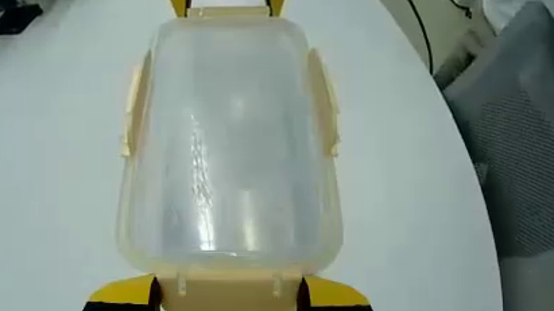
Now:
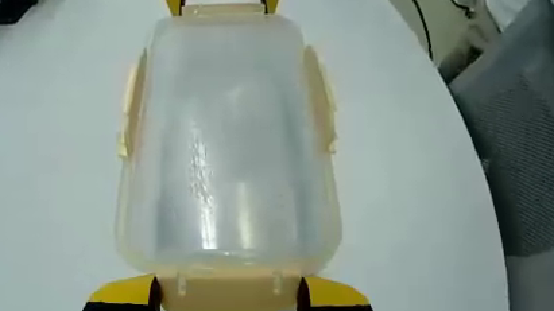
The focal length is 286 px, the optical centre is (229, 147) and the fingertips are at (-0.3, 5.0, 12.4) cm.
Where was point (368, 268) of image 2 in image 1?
[368, 270]
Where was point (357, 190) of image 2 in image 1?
[356, 195]
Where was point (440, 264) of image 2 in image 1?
[437, 266]
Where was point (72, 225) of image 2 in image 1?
[78, 233]
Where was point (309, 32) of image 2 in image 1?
[312, 36]
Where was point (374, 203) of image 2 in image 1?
[372, 208]
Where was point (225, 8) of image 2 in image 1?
[230, 10]
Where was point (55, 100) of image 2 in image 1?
[63, 111]
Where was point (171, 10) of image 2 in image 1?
[177, 12]
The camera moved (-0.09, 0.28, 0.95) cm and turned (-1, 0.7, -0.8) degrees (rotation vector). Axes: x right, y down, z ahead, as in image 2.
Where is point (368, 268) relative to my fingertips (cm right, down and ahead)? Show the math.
In image 1: (368, 270)
Lens distortion: too large to triangulate
Depth ≈ 17.6 cm
Right of the camera ≈ 10.1 cm
Down from the camera ≈ 8.8 cm
From the fingertips = (right, down, depth) - fingertips = (10.1, 8.8, 17.6) - (-0.3, 5.0, 12.4) = (10.4, 3.8, 5.2) cm
Between the fingers? no
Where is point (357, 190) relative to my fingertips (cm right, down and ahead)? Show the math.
In image 1: (356, 195)
Lens distortion: too large to triangulate
Depth ≈ 20.4 cm
Right of the camera ≈ 10.0 cm
Down from the camera ≈ 3.3 cm
From the fingertips = (right, down, depth) - fingertips = (10.0, 3.3, 20.4) - (-0.3, 5.0, 12.4) = (10.3, -1.7, 8.0) cm
Between the fingers? no
